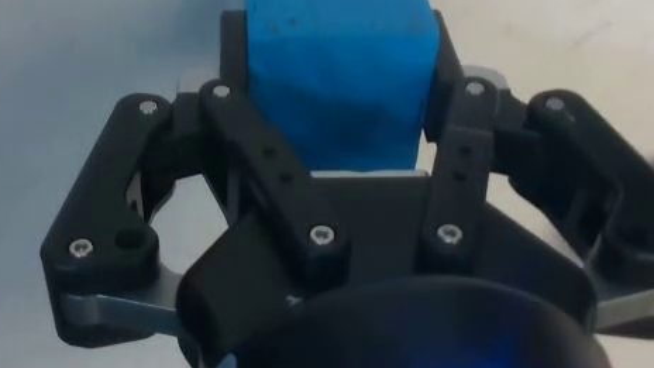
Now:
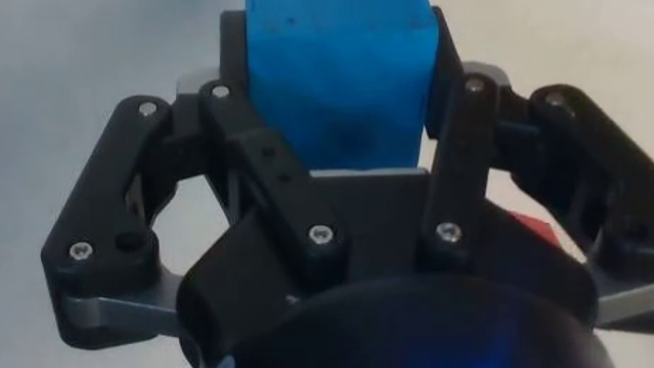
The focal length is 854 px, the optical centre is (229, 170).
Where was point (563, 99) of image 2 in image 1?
moved
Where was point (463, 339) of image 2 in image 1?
on the gripper
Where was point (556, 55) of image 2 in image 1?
out of view
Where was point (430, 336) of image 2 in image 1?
on the gripper
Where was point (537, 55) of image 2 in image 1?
out of view
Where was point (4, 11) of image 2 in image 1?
out of view
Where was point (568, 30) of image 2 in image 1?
out of view
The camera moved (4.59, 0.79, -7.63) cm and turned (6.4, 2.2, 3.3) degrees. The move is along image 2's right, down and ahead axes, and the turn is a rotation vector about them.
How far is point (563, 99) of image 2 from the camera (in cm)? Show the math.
Match in image 1: it moved, so can't triangulate
Depth by eye ≈ 17.7 cm
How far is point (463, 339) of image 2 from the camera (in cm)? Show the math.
Match in image 1: it moves with the camera, so can't triangulate
Depth by eye ≈ 11.2 cm
